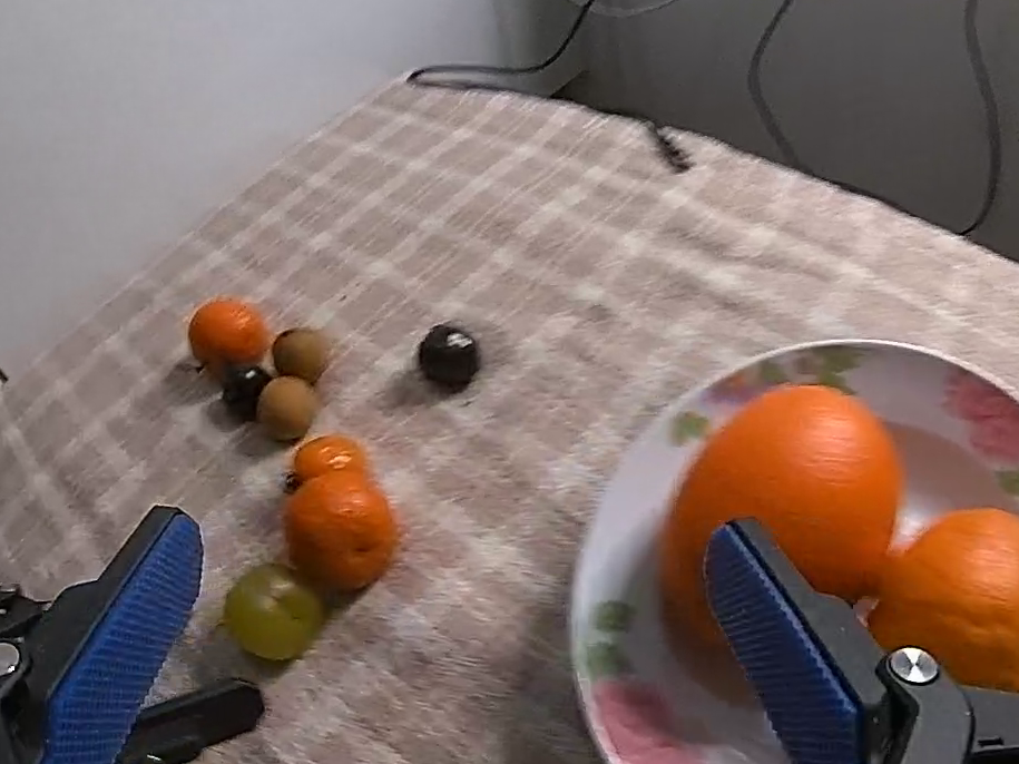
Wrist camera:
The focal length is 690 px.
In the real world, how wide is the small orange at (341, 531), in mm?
36 mm
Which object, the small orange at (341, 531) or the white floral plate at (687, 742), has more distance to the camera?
The small orange, I'd say.
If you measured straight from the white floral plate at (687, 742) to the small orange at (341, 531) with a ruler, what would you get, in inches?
Roughly 5 in in a straight line.
